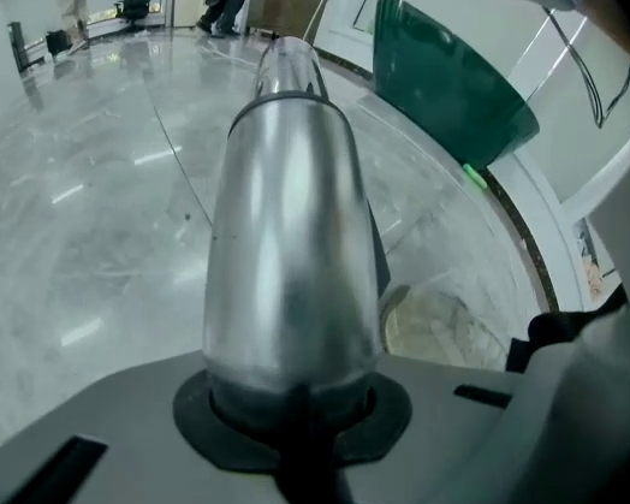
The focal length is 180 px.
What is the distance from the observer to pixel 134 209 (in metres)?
0.131

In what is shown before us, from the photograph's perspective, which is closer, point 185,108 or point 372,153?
point 185,108

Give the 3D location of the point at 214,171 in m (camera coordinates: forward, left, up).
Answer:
(0.194, 0.124, 0.102)

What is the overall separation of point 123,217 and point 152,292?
0.094 meters

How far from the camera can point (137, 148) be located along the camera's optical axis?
0.159 metres

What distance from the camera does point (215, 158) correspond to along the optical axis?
0.669 ft

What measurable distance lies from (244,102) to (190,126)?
0.159 meters

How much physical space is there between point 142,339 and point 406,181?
1.664ft

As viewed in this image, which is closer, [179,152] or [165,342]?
[165,342]

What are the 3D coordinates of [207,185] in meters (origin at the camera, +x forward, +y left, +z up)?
(0.180, 0.124, 0.078)

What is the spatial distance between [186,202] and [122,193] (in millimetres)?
85

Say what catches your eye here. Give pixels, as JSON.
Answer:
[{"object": "silver wand", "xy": [289, 243]}]

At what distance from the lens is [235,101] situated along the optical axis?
0.295 meters

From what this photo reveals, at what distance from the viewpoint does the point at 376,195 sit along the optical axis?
30.2cm

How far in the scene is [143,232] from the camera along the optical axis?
128 mm

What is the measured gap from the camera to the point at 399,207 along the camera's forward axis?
0.314 metres

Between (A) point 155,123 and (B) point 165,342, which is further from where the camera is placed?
(A) point 155,123

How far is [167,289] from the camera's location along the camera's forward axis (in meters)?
0.120
